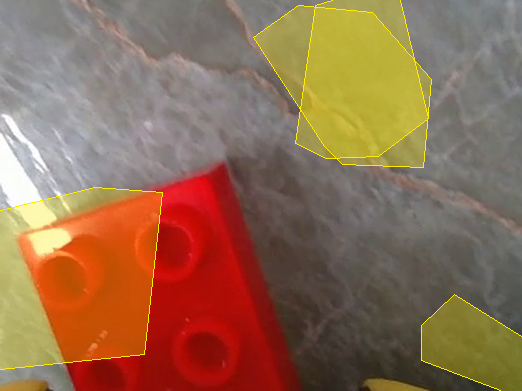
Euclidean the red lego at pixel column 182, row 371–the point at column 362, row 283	36 mm
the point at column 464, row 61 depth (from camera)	90 mm
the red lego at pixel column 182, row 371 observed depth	78 mm
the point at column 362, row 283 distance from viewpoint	97 mm
